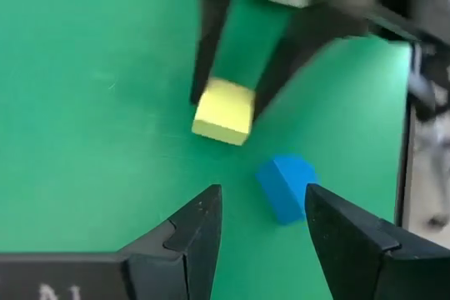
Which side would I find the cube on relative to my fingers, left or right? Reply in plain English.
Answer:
Going by the photo, left.
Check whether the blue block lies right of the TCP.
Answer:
Yes
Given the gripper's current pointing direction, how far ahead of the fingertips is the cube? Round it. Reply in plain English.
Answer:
Roughly 5 cm ahead of the tips.
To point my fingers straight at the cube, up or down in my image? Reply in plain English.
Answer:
In the picture, up.
